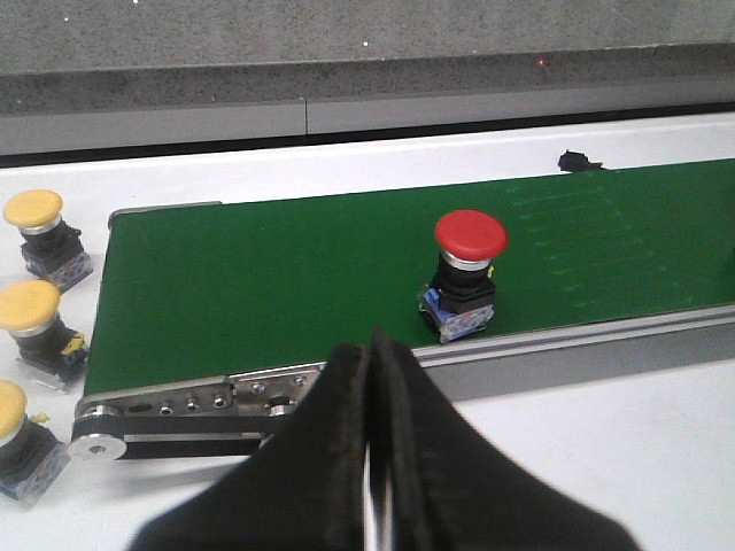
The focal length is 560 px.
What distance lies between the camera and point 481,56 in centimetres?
56.1

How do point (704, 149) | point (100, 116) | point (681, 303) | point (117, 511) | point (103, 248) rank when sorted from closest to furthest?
point (117, 511) → point (681, 303) → point (103, 248) → point (100, 116) → point (704, 149)

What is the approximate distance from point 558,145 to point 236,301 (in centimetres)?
42.2

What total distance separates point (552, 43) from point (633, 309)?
333 millimetres

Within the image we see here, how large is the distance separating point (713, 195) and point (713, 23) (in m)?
0.308

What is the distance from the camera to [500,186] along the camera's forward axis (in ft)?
1.476

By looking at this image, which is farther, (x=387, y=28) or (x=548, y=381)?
(x=387, y=28)

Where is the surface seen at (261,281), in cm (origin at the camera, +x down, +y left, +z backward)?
(2.1, 7.0, -37.0)

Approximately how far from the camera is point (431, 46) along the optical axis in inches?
22.26

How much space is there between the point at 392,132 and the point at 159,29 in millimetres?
255

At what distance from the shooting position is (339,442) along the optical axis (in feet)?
0.253

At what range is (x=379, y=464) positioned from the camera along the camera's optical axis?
105 mm

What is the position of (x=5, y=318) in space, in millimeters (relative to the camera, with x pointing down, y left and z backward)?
(40, 212, -331)

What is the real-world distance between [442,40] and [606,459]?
16.28 inches

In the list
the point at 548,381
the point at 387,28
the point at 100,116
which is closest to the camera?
the point at 548,381

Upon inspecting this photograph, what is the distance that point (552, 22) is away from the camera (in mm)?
622

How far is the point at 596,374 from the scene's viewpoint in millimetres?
405

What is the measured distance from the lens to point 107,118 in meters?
0.539

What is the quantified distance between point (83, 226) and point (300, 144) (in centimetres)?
23.1

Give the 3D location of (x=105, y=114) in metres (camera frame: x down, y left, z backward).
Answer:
(-0.128, 0.248, -0.534)

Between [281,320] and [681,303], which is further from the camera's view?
[681,303]

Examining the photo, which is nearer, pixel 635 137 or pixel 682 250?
pixel 682 250

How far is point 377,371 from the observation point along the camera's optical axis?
11.3 cm
